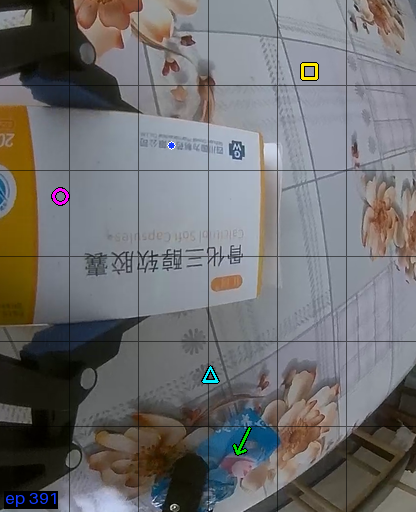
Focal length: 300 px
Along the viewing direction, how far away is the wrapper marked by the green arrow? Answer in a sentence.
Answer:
The picture puts the wrapper marked by the green arrow at a depth of 152 mm.
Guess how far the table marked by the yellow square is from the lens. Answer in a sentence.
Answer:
In this image, the depth of the table marked by the yellow square is roughly 168 mm.
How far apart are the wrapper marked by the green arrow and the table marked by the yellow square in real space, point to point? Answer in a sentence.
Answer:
The 3D distance between the wrapper marked by the green arrow and the table marked by the yellow square comes to 254 mm.
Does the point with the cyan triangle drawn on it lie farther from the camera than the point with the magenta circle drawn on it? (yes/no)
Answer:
yes
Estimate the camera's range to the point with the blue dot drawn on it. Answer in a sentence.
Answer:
The distance from the camera to the point with the blue dot drawn on it is 96 mm.
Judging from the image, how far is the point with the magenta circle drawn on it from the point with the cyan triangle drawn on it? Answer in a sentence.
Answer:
The vector from the point with the magenta circle drawn on it to the point with the cyan triangle drawn on it has a length of 127 mm.
